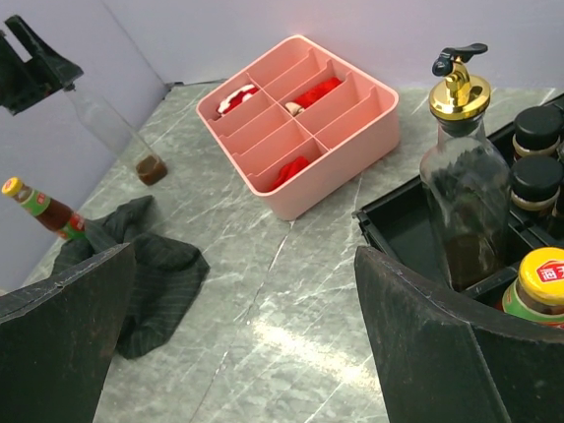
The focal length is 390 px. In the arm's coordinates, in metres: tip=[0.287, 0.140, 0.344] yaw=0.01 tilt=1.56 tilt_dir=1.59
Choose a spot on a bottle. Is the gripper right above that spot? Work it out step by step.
Bottle: pixel (464, 172)
Going straight down, the gripper lands at: (395, 416)
Offset right in the image: about 0.108 m
Offset up in the image: about 0.116 m
Image right, in the arm's axes = (cos(yaw), sin(yaw)) = (cos(0.01), sin(0.01)) = (1.000, 0.010)
Image up, in the arm's axes = (-sin(yaw), cos(yaw)) = (-0.010, 1.000)
Move = offset right * image right + offset up * image up = 0.108 * (1.000, 0.010) + 0.116 * (-0.010, 1.000) = (0.107, 0.117) m
Goal = tip + move = (0.287, 0.140) + (0.107, 0.117) = (0.394, 0.257) m
Distance to move = sqrt(0.107^2 + 0.117^2) = 0.159 m
Lined up (within 0.02 m)? 0.159 >= 0.02, so no
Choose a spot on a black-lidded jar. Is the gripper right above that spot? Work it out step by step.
Black-lidded jar: pixel (536, 175)
Going straight down, the gripper lands at: (395, 416)
Offset right in the image: about 0.181 m
Offset up in the image: about 0.164 m
Image right, in the arm's axes = (cos(yaw), sin(yaw)) = (cos(0.01), sin(0.01)) = (1.000, 0.010)
Image up, in the arm's axes = (-sin(yaw), cos(yaw)) = (-0.010, 1.000)
Move = offset right * image right + offset up * image up = 0.181 * (1.000, 0.010) + 0.164 * (-0.010, 1.000) = (0.179, 0.166) m
Goal = tip + move = (0.287, 0.140) + (0.179, 0.166) = (0.466, 0.306) m
Distance to move = sqrt(0.179^2 + 0.166^2) = 0.244 m
Lined up (within 0.02 m)? 0.244 >= 0.02, so no
